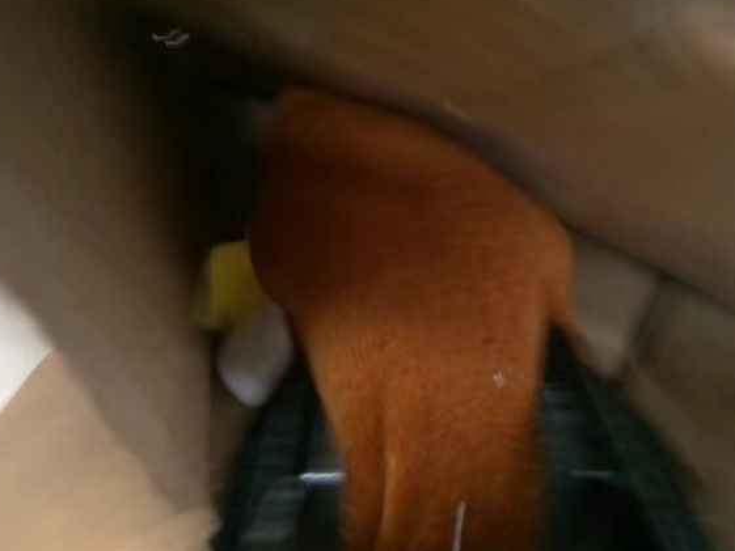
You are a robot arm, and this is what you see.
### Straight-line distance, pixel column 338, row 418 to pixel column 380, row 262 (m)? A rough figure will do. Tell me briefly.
Pixel column 380, row 262 lies at a distance from pixel column 338, row 418 of about 0.02m.

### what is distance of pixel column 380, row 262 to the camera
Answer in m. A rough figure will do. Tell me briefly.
Looking through the camera, pixel column 380, row 262 is about 0.07m away.

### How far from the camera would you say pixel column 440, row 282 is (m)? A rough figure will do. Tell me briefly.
Along the camera's viewing axis, pixel column 440, row 282 is 0.07m out.

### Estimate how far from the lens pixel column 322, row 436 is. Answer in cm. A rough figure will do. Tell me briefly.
From where the picture was taken, pixel column 322, row 436 is about 7cm away.

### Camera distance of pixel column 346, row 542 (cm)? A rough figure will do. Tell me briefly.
Pixel column 346, row 542 sits 7cm from the camera.

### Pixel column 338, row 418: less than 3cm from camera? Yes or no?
No

